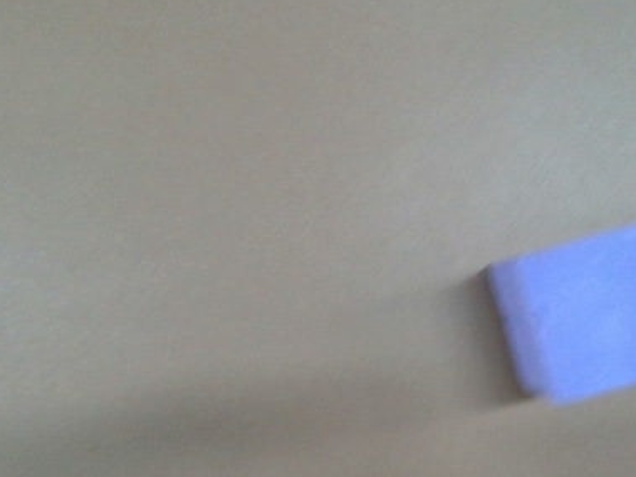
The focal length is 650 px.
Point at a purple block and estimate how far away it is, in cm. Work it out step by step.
Position in the image: (596, 309)
Endpoints: (576, 240), (618, 389)
Span in the image = √((618 − 576)² + (389 − 240)²) = 155 px
Real span ≈ 5.7 cm
Distance = focal length × real span / span in the image = 650 × 5.7 / 155 = 23.9 cm
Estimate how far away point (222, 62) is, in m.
0.29
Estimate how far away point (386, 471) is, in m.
0.30
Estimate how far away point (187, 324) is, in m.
0.30
